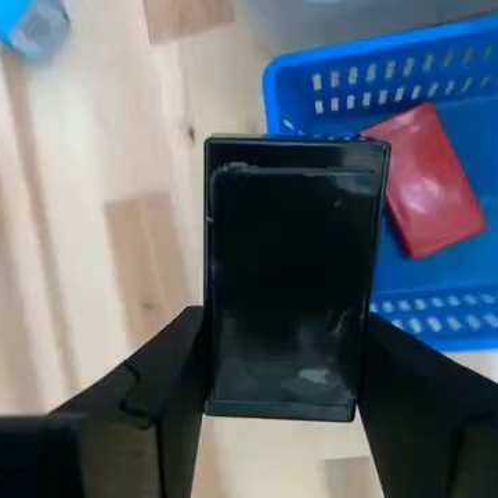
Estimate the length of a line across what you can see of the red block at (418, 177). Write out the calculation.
Actual span ≈ 6.0 cm
Edge pixels: (392, 115), (448, 245)
Apparent span = √((448 − 392)² + (245 − 115)²) = 142 px
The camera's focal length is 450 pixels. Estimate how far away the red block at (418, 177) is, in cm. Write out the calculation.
Distance from the camera = focal length × actual span ÷ apparent span = 450 × 6.0 ÷ 142 = 19.0 cm
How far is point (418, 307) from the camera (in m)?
0.193
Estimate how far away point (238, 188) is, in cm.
8.3
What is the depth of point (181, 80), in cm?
22.9
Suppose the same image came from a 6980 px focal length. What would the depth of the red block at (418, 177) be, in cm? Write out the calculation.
Distance from the camera = focal length × actual span ÷ apparent span = 6980 × 6.0 ÷ 142 = 294.9 cm
